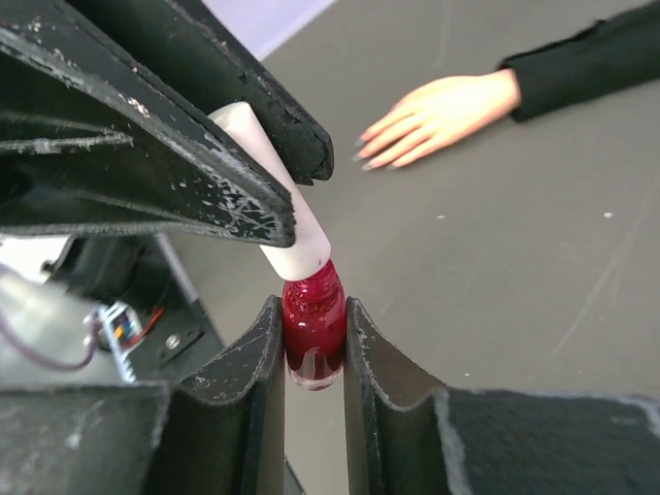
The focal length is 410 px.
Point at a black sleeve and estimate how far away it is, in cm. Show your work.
Pixel: (611, 57)
Edge pixels: (577, 35), (598, 96)
Size in the image = √((598 - 577)² + (96 - 35)²) = 65 px
True size ≈ 6.9 cm
Distance from the camera = focal length · true size / size in the image = 410 · 6.9 / 65 = 43.5 cm
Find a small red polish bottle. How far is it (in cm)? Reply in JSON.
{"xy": [312, 293], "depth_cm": 11.0}
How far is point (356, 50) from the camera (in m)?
0.590
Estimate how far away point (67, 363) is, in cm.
53.2
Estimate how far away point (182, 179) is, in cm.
8.1
